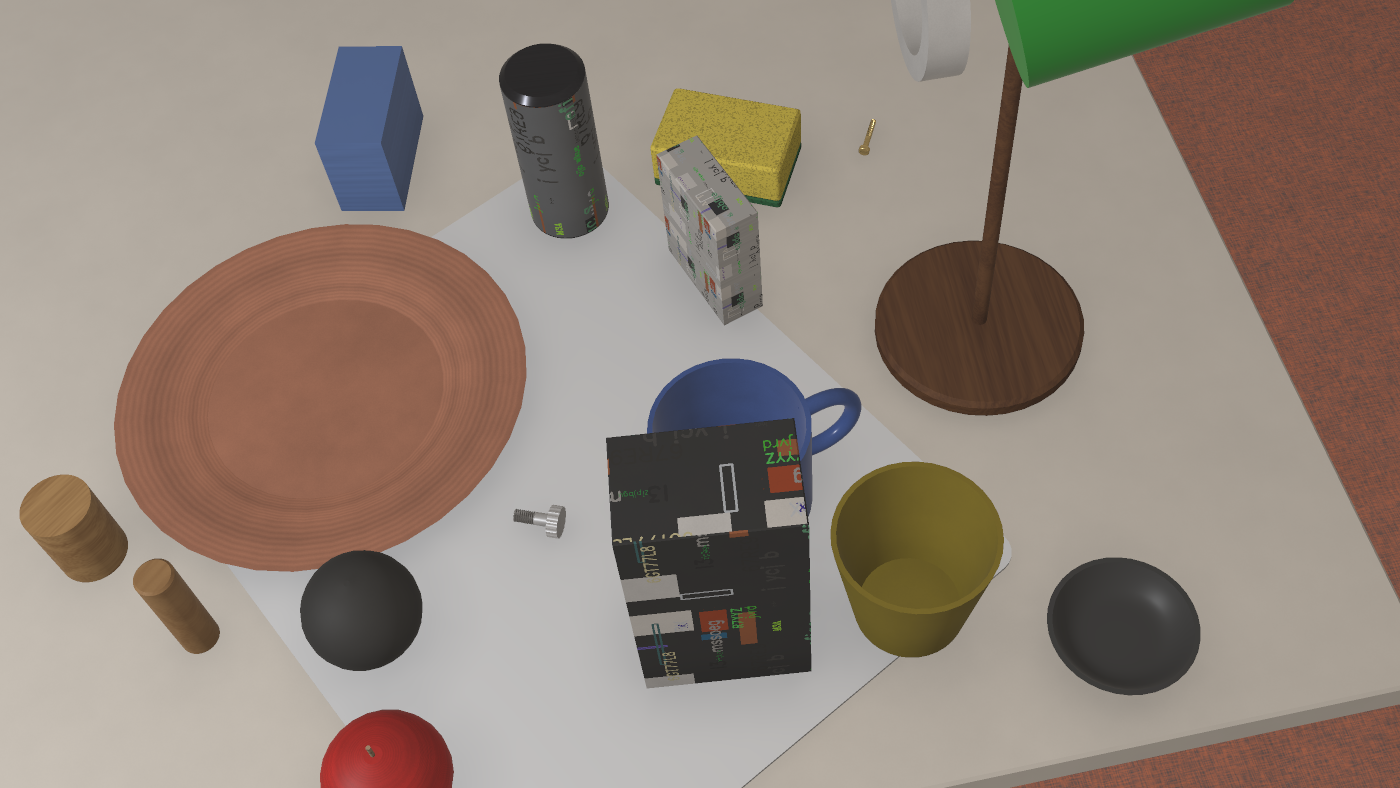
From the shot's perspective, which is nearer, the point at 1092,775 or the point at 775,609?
the point at 775,609

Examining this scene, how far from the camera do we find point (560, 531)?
36.28 inches

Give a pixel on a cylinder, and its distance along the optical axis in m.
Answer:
(73, 528), 0.888 m

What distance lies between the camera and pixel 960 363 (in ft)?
3.152

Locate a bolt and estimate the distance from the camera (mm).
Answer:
(544, 519), 918 mm

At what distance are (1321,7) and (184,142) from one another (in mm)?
1709

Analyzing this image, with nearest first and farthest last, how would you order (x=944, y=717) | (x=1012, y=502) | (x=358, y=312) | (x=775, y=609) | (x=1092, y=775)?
1. (x=775, y=609)
2. (x=944, y=717)
3. (x=1012, y=502)
4. (x=358, y=312)
5. (x=1092, y=775)

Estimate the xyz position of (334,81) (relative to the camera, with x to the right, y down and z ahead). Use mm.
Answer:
(-246, -210, 1052)

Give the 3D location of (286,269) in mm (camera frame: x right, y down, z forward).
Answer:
(-274, -82, 1037)

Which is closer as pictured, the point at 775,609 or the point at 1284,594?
the point at 775,609

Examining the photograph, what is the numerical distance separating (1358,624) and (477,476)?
0.508 meters

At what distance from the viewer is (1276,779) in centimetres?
162.7

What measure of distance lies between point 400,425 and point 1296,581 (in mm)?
537

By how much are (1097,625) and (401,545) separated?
405 millimetres

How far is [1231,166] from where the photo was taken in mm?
2078

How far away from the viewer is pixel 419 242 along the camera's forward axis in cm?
103.7

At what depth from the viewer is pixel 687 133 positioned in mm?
1047

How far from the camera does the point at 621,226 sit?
3.454 feet

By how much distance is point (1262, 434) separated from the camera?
0.935 metres
